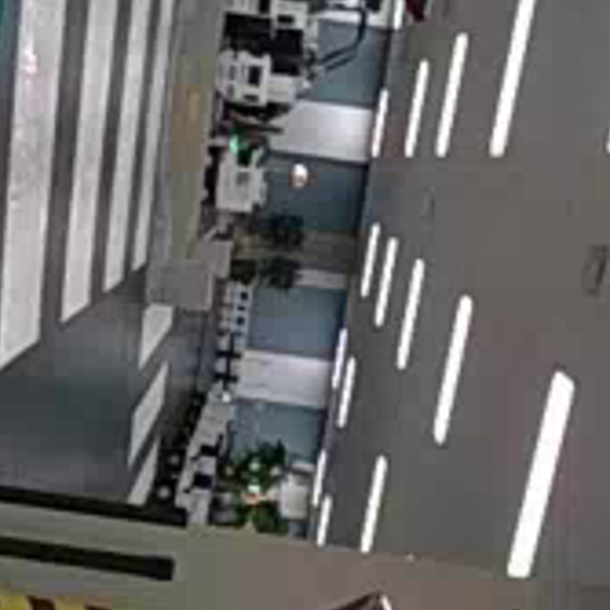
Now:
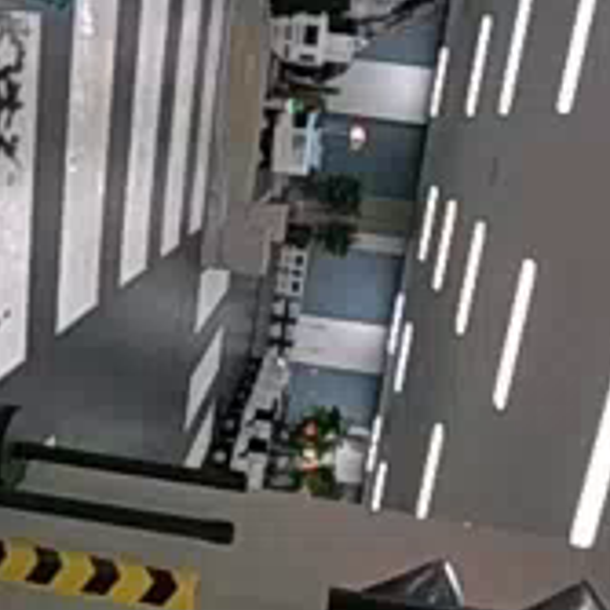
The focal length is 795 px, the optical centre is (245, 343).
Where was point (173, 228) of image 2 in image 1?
[116, 263]
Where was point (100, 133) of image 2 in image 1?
[42, 170]
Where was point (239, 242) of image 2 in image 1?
[182, 278]
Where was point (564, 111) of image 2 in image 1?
[497, 154]
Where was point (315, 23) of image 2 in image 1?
[259, 64]
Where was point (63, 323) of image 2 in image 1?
[3, 358]
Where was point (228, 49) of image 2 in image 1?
[172, 89]
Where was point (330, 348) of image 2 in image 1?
[275, 383]
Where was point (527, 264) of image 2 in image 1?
[464, 301]
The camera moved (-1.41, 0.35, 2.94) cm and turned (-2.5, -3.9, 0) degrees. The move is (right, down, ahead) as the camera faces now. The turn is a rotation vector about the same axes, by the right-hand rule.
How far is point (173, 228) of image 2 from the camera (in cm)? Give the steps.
Same point in image 1: (116, 263)
Lens distortion: small
Without the rotation = (116, 263) rotated by (2.5, 3.9, 0) degrees = (170, 229)
Shift in x = 170 - 173 = -3 px, too small to triangulate
Depth by eye: about 529.9 cm
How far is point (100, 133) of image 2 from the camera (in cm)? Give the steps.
Same point in image 1: (42, 170)
Lens distortion: small
Without the rotation = (42, 170) rotated by (2.5, 3.9, 0) degrees = (97, 136)
Shift in x = 97 - 100 = -3 px, too small to triangulate
Depth by eye: about 340.9 cm
